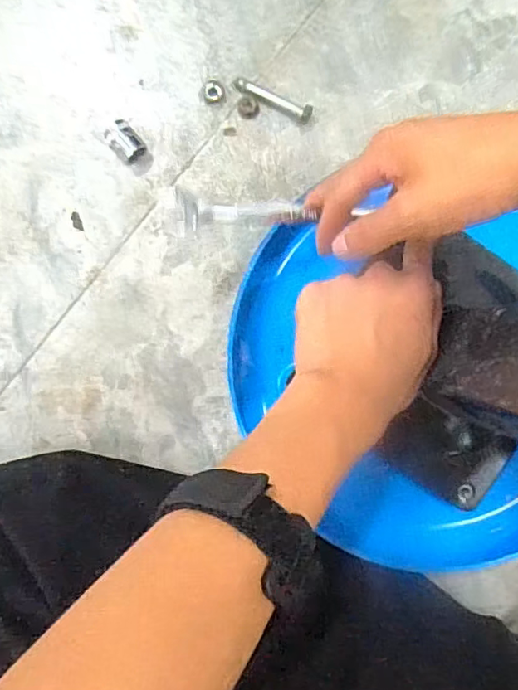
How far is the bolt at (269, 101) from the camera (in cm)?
40.0
